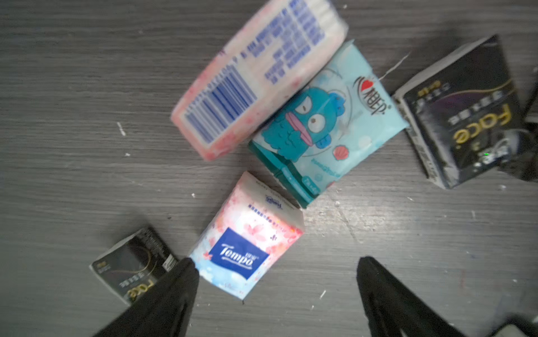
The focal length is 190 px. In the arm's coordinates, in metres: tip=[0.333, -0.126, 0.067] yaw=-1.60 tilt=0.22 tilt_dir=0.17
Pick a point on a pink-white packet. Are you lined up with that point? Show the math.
Pink-white packet: pixel (248, 247)
Where the gripper would land: (275, 235)
Error right in the image: about -0.018 m
Error up in the image: about -0.009 m
Image right, in the arm's axes = (cos(yaw), sin(yaw)) = (cos(-1.60), sin(-1.60)) = (-0.029, -1.000)
Image up, in the arm's axes = (-sin(yaw), cos(yaw)) = (1.000, -0.029)
Move = error right * image right + error up * image up = -0.018 * (-0.029, -1.000) + (-0.009) * (1.000, -0.029) = (-0.008, 0.018) m
Target = tip + move = (0.333, -0.126) + (-0.008, 0.018) = (0.325, -0.108) m
Length of the move = sqrt((-0.008)^2 + 0.018^2) = 0.01970 m
Lined up (within 0.02 m)? 0.01970 < 0.02, so yes
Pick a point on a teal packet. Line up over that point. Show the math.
Teal packet: pixel (320, 125)
Where the gripper would land: (275, 235)
Error right in the image: about 0.024 m
Error up in the image: about 0.066 m
Image right, in the arm's axes = (cos(yaw), sin(yaw)) = (cos(-1.60), sin(-1.60)) = (-0.029, -1.000)
Image up, in the arm's axes = (-sin(yaw), cos(yaw)) = (1.000, -0.029)
Move = error right * image right + error up * image up = 0.024 * (-0.029, -1.000) + 0.066 * (1.000, -0.029) = (0.065, -0.026) m
Target = tip + move = (0.333, -0.126) + (0.065, -0.026) = (0.398, -0.152) m
Length of the move = sqrt(0.065^2 + (-0.026)^2) = 0.070 m
Already lined up (within 0.02 m)? 0.070 >= 0.02, so no
